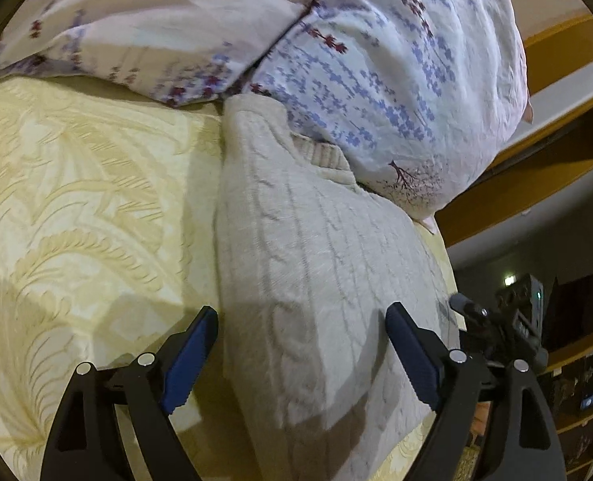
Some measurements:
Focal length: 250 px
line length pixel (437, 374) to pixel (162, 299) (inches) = 5
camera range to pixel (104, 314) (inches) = 3
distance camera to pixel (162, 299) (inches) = 4
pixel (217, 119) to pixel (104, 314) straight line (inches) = 6
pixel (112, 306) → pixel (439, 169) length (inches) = 13
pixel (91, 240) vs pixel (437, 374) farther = pixel (91, 240)
